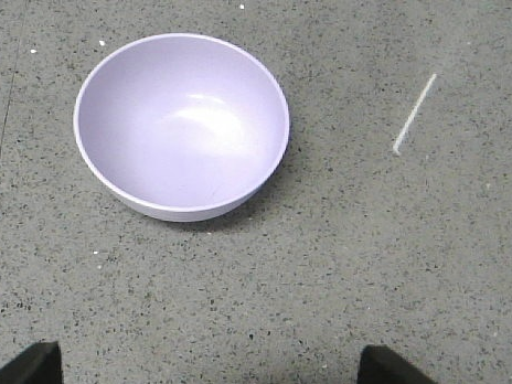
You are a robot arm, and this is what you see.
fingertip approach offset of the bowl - 11.7 in.
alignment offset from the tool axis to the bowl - 0.8 in to the left, 0.6 in up.
